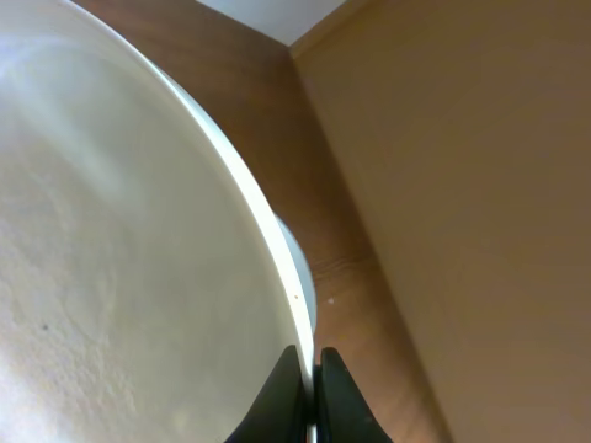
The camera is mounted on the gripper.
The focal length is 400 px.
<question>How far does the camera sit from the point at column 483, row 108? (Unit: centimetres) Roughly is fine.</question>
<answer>approx. 57 cm</answer>
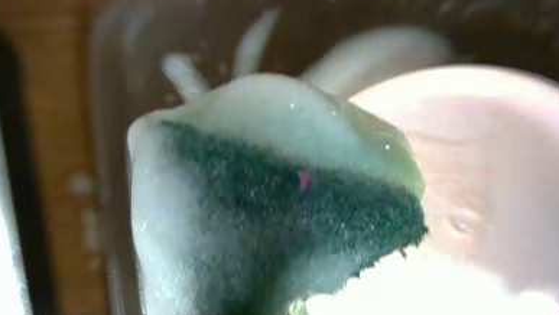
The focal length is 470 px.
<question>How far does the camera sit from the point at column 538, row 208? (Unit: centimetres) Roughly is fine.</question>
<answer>approx. 25 cm</answer>
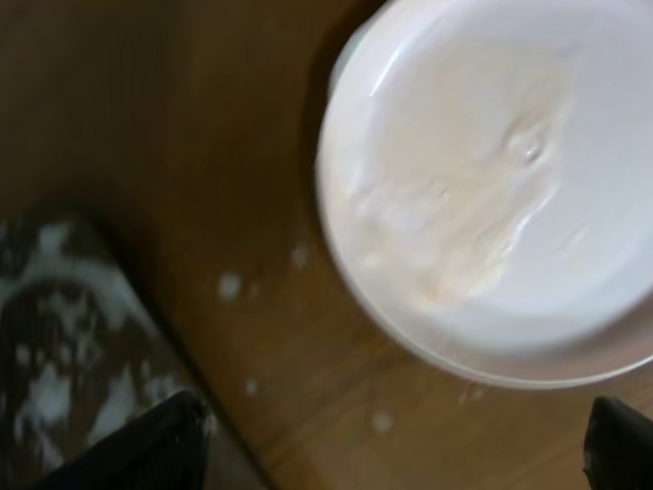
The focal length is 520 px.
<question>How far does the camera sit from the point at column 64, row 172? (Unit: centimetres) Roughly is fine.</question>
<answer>approx. 34 cm</answer>
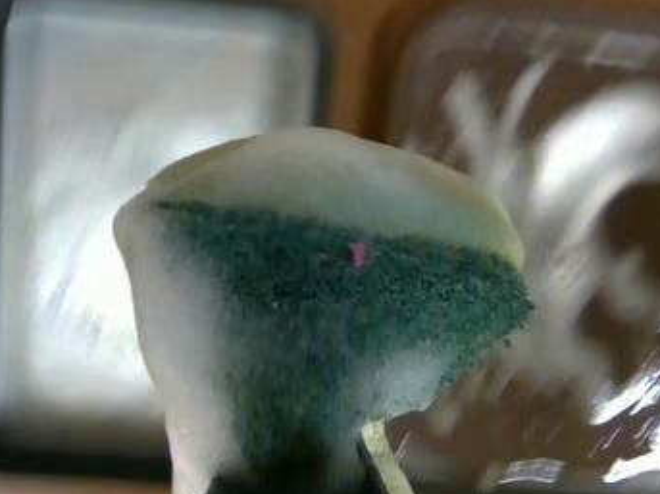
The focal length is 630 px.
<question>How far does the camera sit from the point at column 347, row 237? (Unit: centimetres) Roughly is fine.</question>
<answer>approx. 8 cm</answer>
